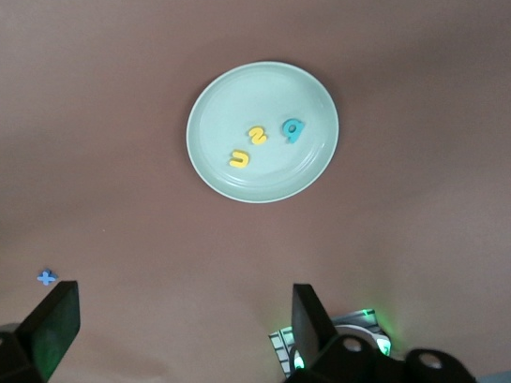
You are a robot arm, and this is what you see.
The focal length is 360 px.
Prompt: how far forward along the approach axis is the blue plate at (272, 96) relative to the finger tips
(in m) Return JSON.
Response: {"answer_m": 0.319}

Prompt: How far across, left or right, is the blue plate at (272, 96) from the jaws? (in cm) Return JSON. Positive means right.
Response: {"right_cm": 9.0}

